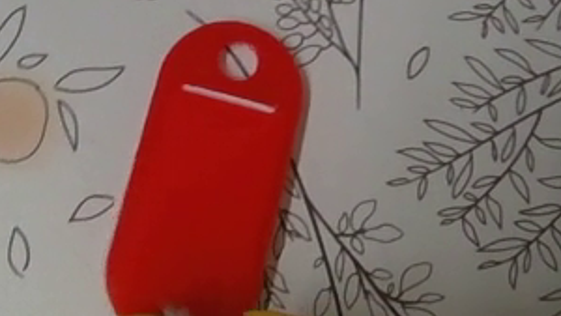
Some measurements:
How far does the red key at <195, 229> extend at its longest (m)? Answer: 0.043 metres
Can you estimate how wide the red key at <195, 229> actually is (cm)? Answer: 2.2 centimetres
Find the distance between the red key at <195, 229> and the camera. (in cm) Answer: 10.5 centimetres
